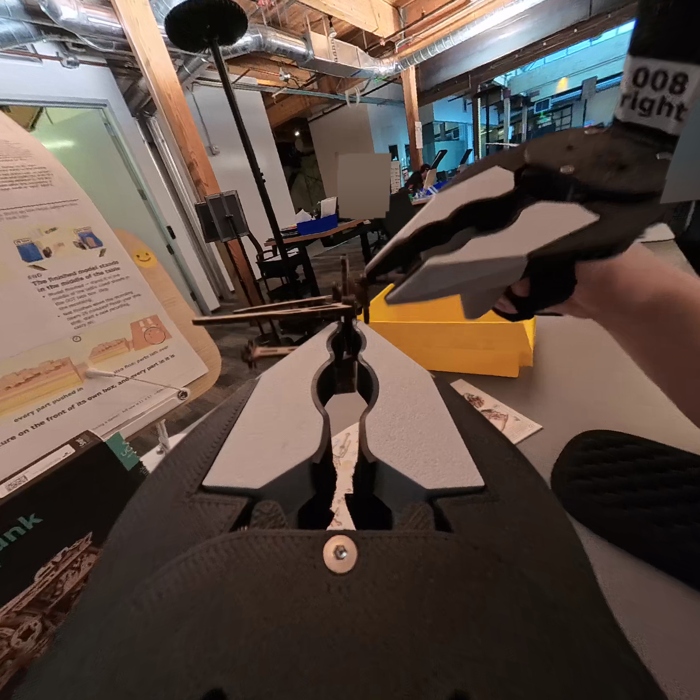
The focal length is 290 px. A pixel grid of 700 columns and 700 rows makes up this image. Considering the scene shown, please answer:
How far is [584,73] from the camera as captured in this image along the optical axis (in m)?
4.861

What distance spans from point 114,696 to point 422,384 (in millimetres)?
84

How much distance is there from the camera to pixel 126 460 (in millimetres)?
263

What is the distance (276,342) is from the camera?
8.249 feet

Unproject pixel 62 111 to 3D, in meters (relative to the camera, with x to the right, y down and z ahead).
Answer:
(-2.929, -2.438, 2.996)

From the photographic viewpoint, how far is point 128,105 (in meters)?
3.363

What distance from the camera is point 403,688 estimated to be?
38mm

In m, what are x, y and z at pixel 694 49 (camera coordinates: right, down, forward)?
(0.140, -0.122, 0.119)

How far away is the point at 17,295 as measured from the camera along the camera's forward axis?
287mm

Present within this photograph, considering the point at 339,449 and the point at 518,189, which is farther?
the point at 339,449

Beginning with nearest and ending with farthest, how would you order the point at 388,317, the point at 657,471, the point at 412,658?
the point at 412,658, the point at 657,471, the point at 388,317

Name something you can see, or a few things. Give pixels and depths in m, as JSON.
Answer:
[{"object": "wooden model", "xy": [288, 308], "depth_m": 0.144}, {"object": "grey table", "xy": [606, 378], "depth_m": 0.414}, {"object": "instruction board", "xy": [76, 303], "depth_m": 0.316}, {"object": "yellow bin", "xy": [454, 341], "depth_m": 0.465}, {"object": "leaflet", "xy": [496, 412], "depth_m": 0.404}, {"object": "dark model box", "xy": [57, 530], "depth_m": 0.227}]

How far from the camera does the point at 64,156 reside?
3.200 metres

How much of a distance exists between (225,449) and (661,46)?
0.766 feet

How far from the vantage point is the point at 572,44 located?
4.480m

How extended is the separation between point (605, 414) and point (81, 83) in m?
4.629

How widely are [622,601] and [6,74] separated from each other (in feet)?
14.939

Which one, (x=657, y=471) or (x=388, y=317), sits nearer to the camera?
(x=657, y=471)
